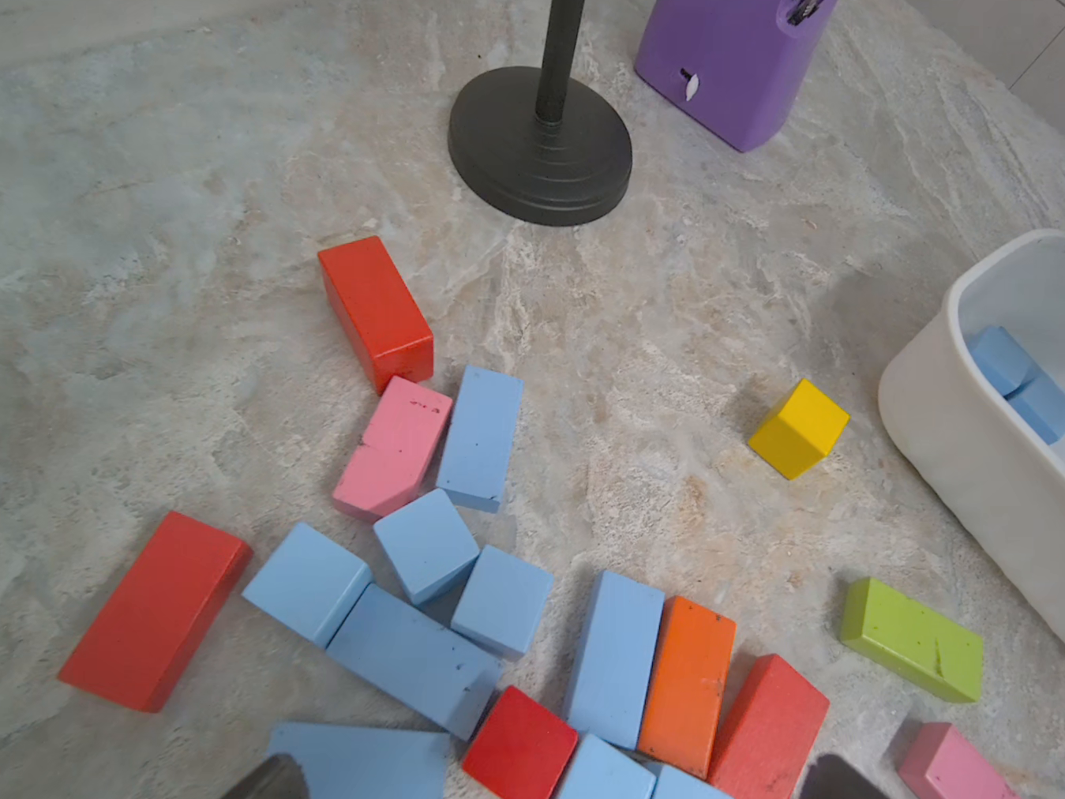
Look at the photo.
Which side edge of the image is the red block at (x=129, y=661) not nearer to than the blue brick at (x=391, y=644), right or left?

right

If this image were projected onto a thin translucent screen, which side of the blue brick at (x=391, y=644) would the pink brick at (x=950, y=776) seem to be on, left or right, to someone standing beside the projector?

right

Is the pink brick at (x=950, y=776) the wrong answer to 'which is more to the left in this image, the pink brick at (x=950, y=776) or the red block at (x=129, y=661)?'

yes

